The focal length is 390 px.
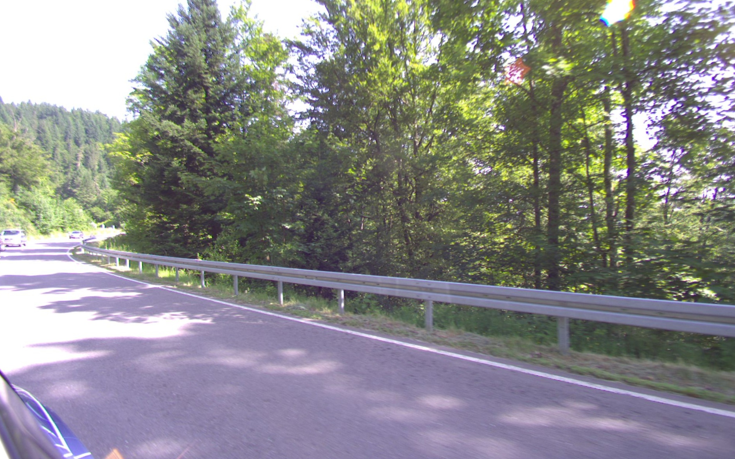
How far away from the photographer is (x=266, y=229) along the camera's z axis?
12.6m

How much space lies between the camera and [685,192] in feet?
20.4

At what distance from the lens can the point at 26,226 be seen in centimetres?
7015

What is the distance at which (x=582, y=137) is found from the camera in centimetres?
982

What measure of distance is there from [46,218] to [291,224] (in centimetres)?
8522

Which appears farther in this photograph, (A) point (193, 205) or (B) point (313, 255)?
(A) point (193, 205)

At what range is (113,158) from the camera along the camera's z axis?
100 ft

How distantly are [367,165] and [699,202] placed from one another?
46.4ft

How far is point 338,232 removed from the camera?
15201mm

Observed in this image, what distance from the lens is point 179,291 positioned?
1080cm

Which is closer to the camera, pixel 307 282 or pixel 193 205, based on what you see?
pixel 307 282

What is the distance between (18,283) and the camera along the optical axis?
41.7 feet

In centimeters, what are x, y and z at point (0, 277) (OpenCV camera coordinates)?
(-1387, 175, 1450)

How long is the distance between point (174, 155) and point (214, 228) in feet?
17.6

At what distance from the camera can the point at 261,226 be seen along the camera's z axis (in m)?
14.7

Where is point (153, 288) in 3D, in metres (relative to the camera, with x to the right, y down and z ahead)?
(-6.32, 1.69, 11.41)

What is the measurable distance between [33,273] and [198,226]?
774 cm

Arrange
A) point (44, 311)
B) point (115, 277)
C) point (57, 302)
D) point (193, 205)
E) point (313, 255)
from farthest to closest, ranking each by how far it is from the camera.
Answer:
point (193, 205), point (115, 277), point (313, 255), point (57, 302), point (44, 311)

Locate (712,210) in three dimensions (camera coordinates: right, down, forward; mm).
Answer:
(5723, -313, 6590)

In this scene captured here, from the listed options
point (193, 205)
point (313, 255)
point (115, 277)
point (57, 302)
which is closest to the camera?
point (57, 302)

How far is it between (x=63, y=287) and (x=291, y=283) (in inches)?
319

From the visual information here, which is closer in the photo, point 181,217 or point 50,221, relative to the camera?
point 181,217

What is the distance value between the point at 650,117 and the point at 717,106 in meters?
1.68
